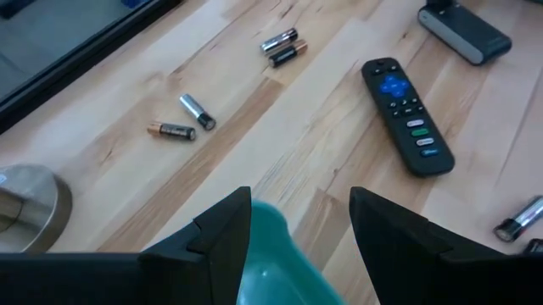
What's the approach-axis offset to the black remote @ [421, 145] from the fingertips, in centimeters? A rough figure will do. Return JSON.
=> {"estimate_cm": 13}
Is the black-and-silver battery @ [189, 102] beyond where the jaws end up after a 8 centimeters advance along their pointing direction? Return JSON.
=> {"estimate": true}
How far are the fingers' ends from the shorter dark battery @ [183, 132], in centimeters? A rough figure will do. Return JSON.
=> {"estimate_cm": 20}
